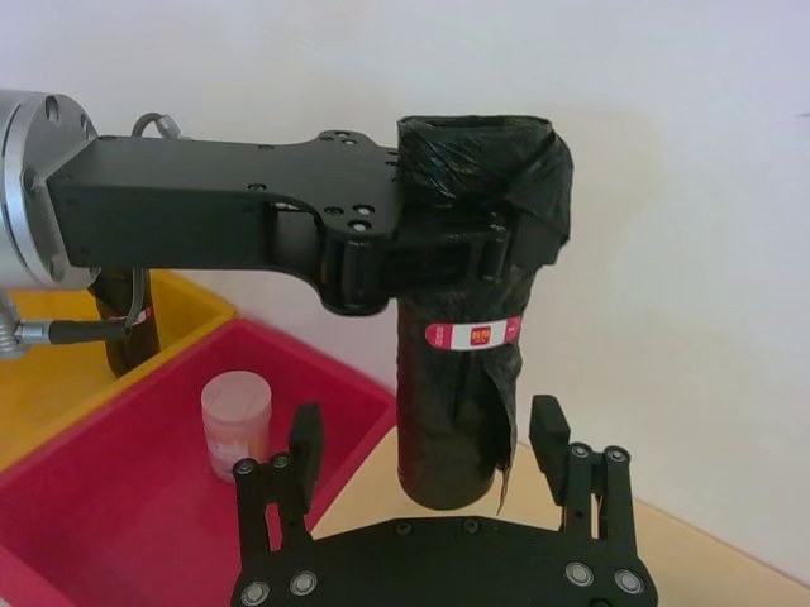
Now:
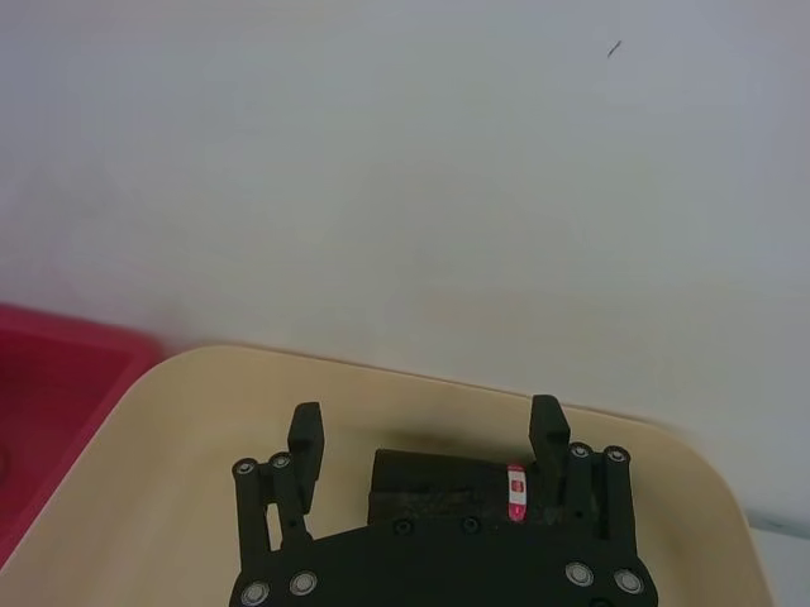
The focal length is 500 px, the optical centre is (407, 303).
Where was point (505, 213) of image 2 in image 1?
[743, 382]
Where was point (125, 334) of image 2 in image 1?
[382, 389]
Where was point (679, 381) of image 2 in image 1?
out of view
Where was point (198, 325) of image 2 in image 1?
hidden
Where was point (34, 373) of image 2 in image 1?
[296, 398]
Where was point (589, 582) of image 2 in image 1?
on the gripper
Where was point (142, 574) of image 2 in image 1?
hidden
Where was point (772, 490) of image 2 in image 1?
out of view
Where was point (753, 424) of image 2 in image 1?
out of view
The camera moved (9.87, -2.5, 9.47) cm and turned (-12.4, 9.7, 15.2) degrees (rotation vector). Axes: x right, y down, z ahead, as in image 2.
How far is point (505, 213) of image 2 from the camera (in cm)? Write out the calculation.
In image 1: (743, 382)
Lens distortion: small
Without the rotation = (743, 382) rotated by (12.4, -9.7, -15.2) degrees = (629, 199)
Shift in x = 629 - 505 = 124 px
Pixels from centre = 629 - 407 = 222 px
Depth = (focal length * move right - pixels from centre * move ahead) / shift = (500 * 9.87 - 222 * 9.47) / 124 = (4935 - 2102.34) / 124 = 2832.66 / 124 = 22.8 cm
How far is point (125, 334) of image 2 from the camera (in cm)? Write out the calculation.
In image 1: (382, 389)
Lens distortion: small
Without the rotation = (382, 389) rotated by (12.4, -9.7, -15.2) degrees = (307, 296)
Shift in x = 307 - 125 = 182 px
Pixels from centre = 307 - 407 = -100 px
Depth = (focal length * move right - pixels from centre * move ahead) / shift = (500 * 9.87 - (-100) * 9.47) / 182 = (4935 - (-947)) / 182 = 5882 / 182 = 32.3 cm
